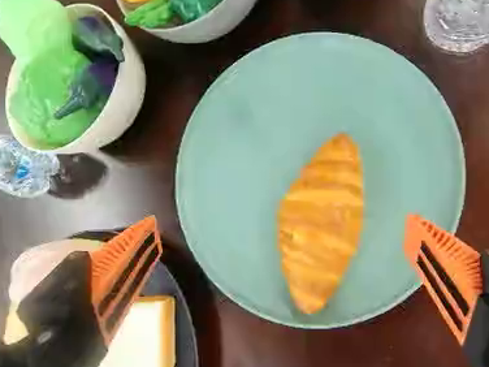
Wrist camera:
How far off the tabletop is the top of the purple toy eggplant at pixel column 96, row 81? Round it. 10 cm.
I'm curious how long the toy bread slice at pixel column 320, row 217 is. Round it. 13 cm.
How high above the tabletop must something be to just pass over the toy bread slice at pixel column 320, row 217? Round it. 5 cm.
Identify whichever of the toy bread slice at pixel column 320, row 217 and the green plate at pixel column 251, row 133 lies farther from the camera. The green plate.
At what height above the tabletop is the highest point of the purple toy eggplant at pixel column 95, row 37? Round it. 8 cm.
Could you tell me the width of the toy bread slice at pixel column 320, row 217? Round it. 6 cm.
